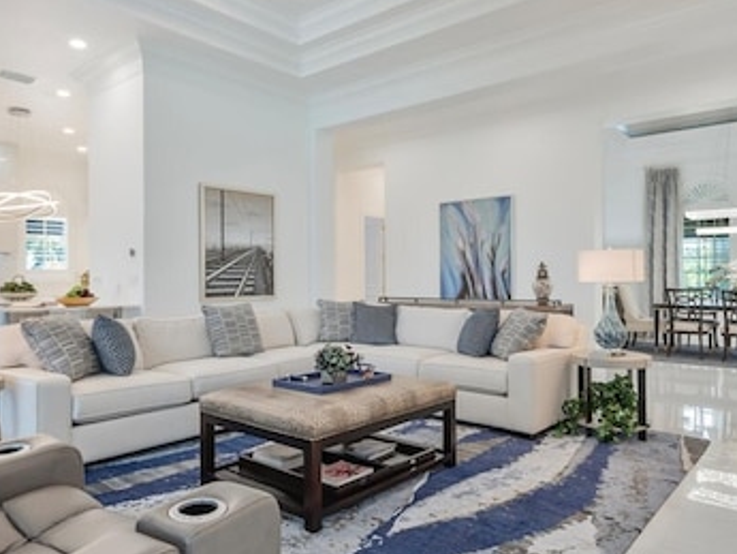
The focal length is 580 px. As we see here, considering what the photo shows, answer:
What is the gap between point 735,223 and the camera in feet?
30.7

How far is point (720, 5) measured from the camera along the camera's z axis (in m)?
4.33

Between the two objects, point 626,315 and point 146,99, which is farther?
point 626,315

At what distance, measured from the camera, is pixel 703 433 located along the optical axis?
408 cm

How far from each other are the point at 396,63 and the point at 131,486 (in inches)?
177

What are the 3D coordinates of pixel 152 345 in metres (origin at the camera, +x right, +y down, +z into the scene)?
(-1.57, 0.50, 4.19)

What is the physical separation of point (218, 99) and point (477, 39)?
2599mm

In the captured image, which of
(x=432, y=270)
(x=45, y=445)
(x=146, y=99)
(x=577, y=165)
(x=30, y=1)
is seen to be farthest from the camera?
(x=432, y=270)

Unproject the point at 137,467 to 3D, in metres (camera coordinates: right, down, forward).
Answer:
(-1.33, 1.09, 3.32)

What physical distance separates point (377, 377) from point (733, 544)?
182 cm

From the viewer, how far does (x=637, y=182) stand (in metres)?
9.94

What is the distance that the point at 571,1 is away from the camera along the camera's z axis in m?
4.56

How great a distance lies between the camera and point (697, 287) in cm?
958

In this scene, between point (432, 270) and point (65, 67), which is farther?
point (432, 270)

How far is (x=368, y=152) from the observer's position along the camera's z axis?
27.8 feet

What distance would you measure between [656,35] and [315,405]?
13.2 feet

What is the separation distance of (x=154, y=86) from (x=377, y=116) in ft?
7.72

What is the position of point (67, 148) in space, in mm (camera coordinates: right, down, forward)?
(-4778, -2028, 9097)

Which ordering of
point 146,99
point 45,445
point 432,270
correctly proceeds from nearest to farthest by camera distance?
1. point 45,445
2. point 146,99
3. point 432,270

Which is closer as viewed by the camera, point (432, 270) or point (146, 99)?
point (146, 99)

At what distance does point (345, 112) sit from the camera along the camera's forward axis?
660 centimetres

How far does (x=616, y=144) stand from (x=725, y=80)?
4065mm

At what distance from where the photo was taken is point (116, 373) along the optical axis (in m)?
3.69
